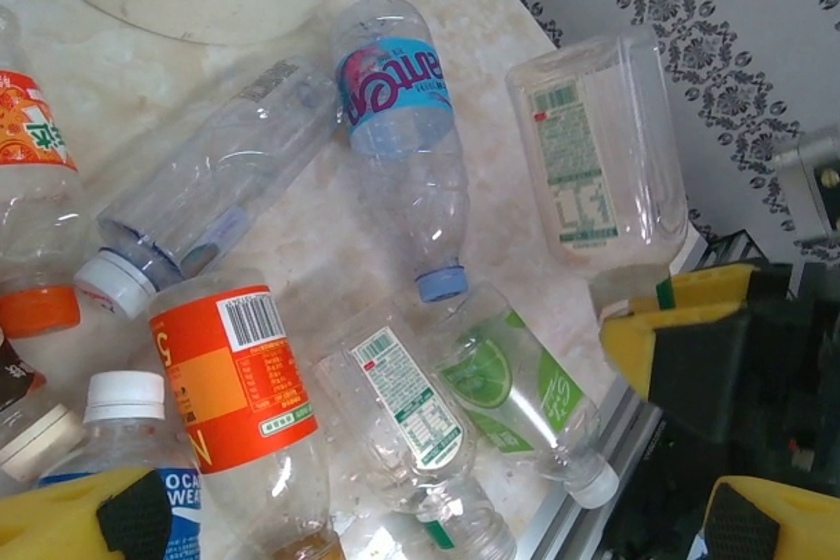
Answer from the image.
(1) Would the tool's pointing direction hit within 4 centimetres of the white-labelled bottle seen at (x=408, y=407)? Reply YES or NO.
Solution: NO
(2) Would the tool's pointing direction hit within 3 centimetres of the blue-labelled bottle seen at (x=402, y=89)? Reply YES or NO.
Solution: NO
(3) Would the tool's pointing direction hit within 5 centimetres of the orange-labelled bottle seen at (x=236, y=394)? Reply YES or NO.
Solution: NO
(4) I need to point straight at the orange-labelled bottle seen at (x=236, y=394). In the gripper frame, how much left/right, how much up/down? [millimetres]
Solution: 88 millimetres left, 70 millimetres down
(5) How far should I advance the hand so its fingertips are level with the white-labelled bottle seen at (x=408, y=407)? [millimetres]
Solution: ~157 millimetres
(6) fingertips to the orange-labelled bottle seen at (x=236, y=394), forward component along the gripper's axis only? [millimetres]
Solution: ~127 millimetres
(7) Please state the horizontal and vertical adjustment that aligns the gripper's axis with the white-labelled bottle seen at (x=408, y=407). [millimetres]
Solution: 15 millimetres left, 99 millimetres down
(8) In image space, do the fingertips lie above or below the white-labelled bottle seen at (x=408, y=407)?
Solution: below
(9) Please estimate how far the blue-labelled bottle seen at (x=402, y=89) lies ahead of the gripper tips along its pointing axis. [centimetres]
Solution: ~28.4 centimetres
